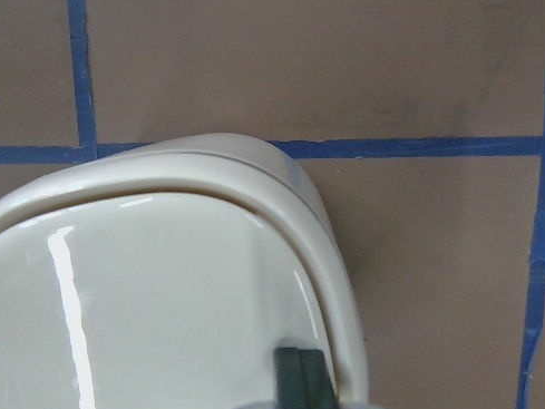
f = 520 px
Depth to pixel <22, 109>, please.
Answer:
273 millimeters.
Depth to pixel <165, 140>, please.
Answer:
272 millimeters.
Estimate the distance that separates pixel <176, 239> and pixel <506, 275>.
Answer:
209 millimeters.
What distance is pixel <365, 324> from the camera at?
Answer:
292 millimeters.
how far away is pixel <256, 266> from the camera in this shot
Answer:
142 millimeters.
Looking at this photo, what's the depth of pixel <176, 239>?
Answer:
140 millimeters.
Is pixel <506, 275> less than 200 millimeters from the camera?
Answer:
No.
